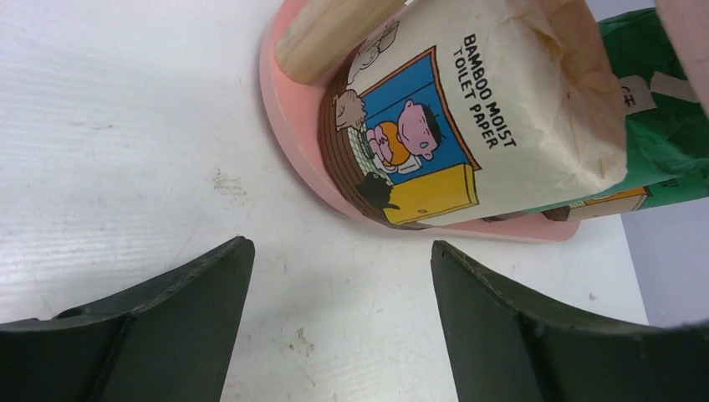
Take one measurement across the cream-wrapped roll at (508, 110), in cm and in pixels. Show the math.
True span ≈ 14.8 cm
Opposite edges: (321, 115), (623, 108)
Span in pixels = sqrt((623 - 321)^2 + (115 - 108)^2) = 302 px
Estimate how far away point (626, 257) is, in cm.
54.3
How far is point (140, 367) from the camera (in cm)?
7.3
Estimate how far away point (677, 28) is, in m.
0.085
